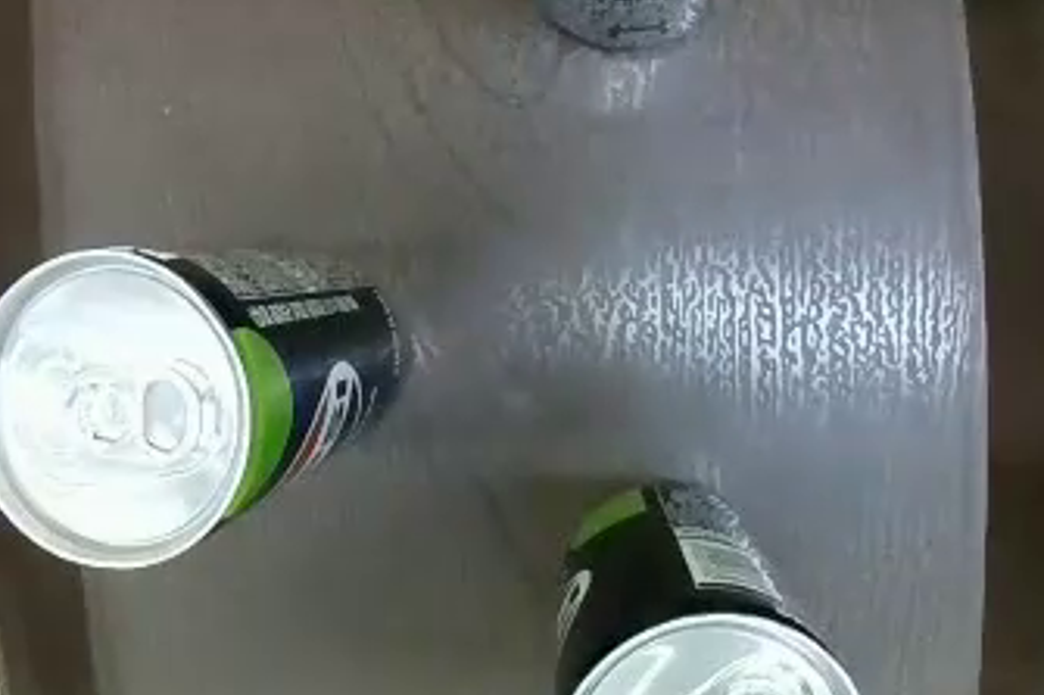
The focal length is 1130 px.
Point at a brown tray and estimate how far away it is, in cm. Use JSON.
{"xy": [765, 263], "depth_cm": 27.3}
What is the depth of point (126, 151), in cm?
28.3
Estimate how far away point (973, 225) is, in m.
0.265
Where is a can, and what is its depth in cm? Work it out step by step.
Location: (148, 391)
Edge pixels: (182, 257), (182, 550)
Apparent size = 550 − 257 = 293 px
Actual size ≈ 4.7 cm
Depth = focal length × actual size / apparent size = 1130 × 4.7 / 293 = 18.1 cm
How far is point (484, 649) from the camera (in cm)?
30.2
